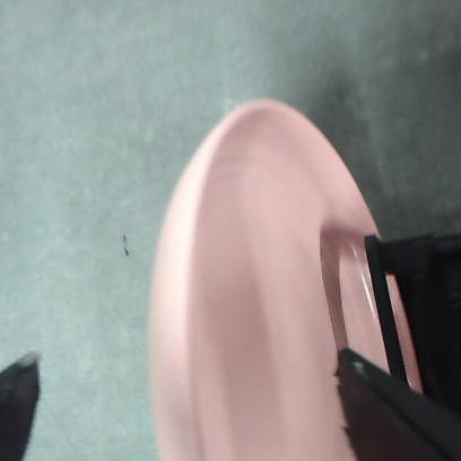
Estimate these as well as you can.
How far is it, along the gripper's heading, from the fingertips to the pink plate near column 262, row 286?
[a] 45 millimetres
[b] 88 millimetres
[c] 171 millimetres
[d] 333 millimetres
b
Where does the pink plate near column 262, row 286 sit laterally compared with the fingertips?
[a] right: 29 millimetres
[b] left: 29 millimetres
a
